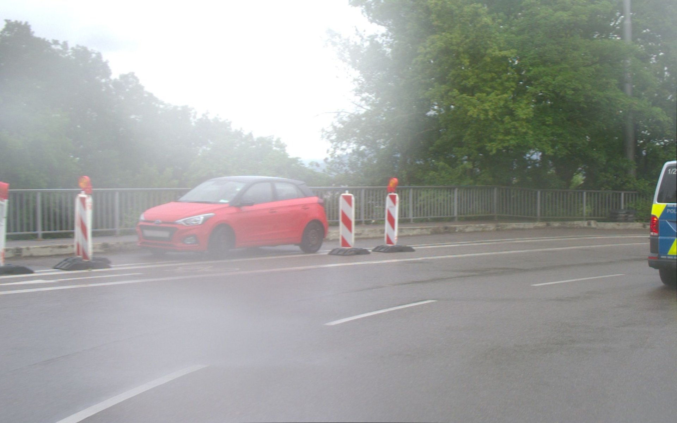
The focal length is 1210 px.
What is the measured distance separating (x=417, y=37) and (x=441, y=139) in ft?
11.3

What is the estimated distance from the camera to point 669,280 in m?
17.6

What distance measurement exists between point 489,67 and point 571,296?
769 inches

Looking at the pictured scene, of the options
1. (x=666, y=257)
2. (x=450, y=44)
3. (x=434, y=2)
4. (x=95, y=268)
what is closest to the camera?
(x=666, y=257)

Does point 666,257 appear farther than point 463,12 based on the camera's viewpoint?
No

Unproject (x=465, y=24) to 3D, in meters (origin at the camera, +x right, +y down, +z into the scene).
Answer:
(3.78, -5.27, 35.12)

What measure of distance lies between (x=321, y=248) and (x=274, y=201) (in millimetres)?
1296

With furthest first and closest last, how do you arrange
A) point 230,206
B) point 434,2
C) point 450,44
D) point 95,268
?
point 434,2 → point 450,44 → point 230,206 → point 95,268

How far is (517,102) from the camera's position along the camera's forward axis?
114 feet

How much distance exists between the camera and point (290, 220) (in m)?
22.7

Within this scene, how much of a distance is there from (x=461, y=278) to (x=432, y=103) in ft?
71.0

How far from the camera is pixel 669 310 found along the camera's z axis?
49.2 feet

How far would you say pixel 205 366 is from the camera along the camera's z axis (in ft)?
32.8

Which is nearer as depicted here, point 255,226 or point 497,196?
point 255,226

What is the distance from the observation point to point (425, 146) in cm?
4131

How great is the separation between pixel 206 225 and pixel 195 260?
64 centimetres

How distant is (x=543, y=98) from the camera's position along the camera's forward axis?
3504 centimetres

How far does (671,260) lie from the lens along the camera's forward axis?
675 inches

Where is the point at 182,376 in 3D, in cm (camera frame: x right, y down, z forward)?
(-119, 130, 938)

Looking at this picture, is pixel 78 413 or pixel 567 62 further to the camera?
pixel 567 62

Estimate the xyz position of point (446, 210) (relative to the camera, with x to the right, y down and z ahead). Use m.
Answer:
(3.30, 0.11, 36.06)

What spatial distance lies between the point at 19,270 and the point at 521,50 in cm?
2005

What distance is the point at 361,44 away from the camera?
50851mm
